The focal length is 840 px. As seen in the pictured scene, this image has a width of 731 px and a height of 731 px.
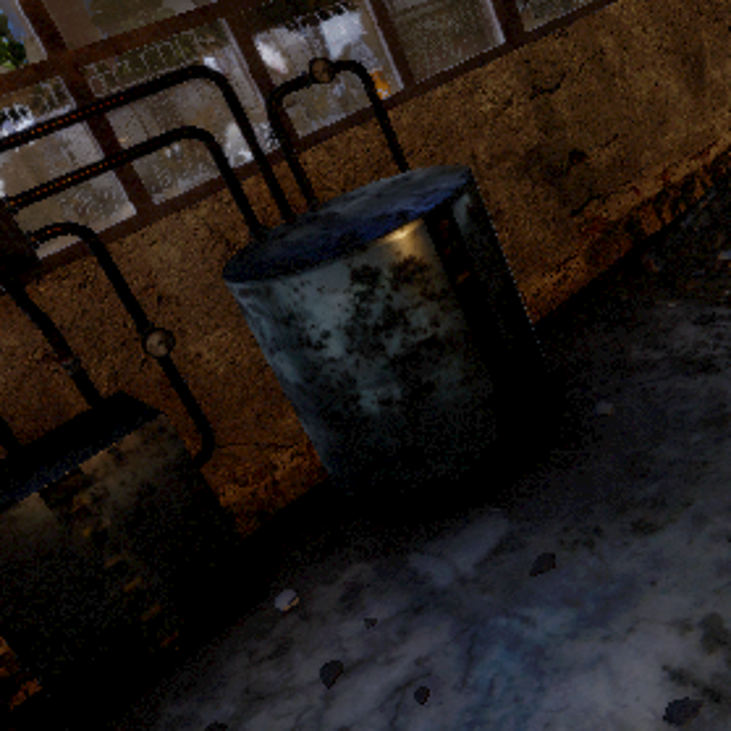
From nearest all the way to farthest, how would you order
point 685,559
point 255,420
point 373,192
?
1. point 685,559
2. point 373,192
3. point 255,420

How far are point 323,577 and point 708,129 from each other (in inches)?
283

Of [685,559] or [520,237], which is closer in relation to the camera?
[685,559]

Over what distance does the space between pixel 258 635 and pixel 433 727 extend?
183 centimetres

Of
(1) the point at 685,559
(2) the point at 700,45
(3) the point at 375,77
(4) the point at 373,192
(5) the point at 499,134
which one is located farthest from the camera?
(3) the point at 375,77

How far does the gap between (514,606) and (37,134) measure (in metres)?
4.39

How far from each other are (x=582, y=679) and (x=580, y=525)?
50.3 inches

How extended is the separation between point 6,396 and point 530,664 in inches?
159

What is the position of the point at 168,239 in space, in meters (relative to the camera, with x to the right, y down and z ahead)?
(-1.42, -0.99, 6.78)

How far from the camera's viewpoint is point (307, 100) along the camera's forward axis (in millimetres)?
27414

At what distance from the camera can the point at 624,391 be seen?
22.0 feet

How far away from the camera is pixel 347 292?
560 centimetres

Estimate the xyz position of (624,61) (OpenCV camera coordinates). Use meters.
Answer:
(2.93, -3.43, 8.86)

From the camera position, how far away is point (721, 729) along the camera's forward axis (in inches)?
148

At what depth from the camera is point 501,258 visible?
623cm

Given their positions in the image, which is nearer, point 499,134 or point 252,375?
point 252,375

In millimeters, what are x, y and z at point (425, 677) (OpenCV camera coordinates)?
(395, 1790, 4997)

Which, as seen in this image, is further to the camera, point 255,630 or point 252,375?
point 252,375

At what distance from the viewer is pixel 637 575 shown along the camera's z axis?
4857 millimetres

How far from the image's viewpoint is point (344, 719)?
16.5ft

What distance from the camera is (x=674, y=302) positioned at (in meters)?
7.63

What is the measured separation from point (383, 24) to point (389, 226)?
2.80 m

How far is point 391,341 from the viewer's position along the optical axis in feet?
18.8
